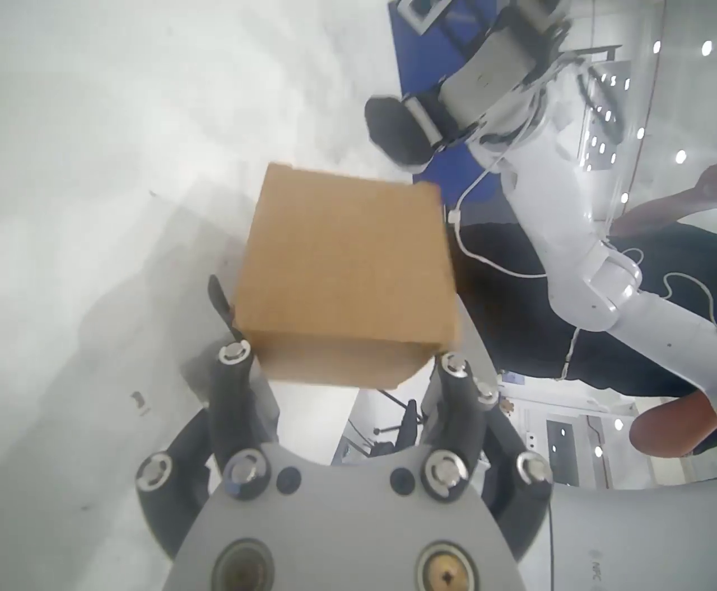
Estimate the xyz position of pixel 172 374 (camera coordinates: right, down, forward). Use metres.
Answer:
(-0.083, 0.037, 0.125)

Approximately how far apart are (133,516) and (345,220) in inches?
6.17

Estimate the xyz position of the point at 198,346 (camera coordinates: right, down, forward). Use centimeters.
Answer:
(-7.7, 2.6, 13.6)

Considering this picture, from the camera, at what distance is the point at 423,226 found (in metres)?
0.106

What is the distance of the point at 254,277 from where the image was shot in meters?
0.090

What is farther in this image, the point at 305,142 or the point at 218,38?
the point at 305,142

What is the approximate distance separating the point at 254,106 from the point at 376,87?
0.244 metres

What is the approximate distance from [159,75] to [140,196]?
2.21 inches

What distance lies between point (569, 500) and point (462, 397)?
39.6 cm

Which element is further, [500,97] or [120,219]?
[500,97]

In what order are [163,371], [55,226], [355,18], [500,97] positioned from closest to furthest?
[55,226] < [163,371] < [500,97] < [355,18]

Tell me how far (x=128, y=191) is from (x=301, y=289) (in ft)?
0.282

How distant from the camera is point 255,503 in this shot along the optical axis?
0.054 meters

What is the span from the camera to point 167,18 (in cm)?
11.0

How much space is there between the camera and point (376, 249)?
0.099 metres

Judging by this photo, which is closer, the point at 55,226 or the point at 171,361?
the point at 55,226

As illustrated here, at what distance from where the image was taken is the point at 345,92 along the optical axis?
0.262 meters

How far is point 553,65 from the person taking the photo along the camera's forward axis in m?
0.155

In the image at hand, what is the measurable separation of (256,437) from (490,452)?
6.4 cm

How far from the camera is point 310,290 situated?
0.089 meters

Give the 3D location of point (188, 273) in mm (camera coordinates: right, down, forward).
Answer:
(-78, -11, 130)

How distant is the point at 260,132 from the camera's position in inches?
6.57

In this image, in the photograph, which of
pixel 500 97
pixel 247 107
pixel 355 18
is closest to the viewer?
pixel 247 107
